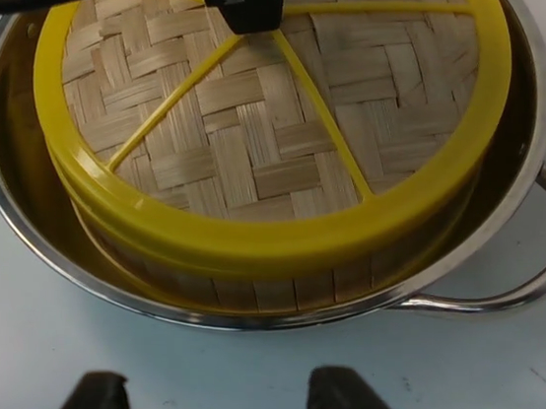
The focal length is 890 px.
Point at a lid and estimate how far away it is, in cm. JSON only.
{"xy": [260, 151], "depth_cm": 39.5}
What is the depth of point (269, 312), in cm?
39.9
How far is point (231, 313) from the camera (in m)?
0.398
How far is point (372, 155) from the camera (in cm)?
39.0
